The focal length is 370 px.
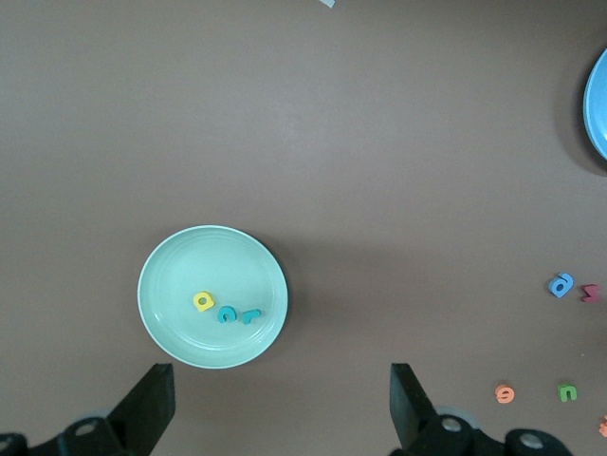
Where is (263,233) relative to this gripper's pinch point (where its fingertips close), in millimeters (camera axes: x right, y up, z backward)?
(-48, 61, -336)

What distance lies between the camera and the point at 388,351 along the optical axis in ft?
1.737

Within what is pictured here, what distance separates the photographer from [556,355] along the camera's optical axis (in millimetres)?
536

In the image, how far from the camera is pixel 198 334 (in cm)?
51.4

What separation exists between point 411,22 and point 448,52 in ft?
0.200

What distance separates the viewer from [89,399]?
1.744 ft

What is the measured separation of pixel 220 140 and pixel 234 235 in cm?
12.5

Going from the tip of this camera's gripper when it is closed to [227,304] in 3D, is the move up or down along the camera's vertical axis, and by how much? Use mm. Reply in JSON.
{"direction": "down", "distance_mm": 38}

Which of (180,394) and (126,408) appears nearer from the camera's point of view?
(126,408)

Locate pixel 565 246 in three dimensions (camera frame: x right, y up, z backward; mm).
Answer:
(363, -20, -511)

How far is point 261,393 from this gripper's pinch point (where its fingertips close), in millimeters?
414

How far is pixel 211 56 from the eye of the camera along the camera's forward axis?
1.519ft

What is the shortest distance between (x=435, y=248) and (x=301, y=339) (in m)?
0.228

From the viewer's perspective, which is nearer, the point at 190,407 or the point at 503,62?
the point at 503,62

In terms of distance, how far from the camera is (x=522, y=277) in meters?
0.516

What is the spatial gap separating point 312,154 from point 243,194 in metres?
0.106

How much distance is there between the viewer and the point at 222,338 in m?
0.515

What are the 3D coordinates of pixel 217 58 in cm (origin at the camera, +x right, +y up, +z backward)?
(-11.3, 22.0, -46.3)

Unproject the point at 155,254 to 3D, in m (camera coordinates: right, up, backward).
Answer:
(-0.196, -0.029, -0.475)

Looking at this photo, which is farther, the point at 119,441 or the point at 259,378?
the point at 259,378

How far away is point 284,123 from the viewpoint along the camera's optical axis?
0.478 meters

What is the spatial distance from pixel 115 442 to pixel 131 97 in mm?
469

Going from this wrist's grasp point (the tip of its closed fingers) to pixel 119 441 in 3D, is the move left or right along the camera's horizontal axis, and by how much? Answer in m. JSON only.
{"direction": "left", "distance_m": 0.045}

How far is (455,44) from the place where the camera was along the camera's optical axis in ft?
1.530

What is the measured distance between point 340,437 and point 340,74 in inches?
20.31
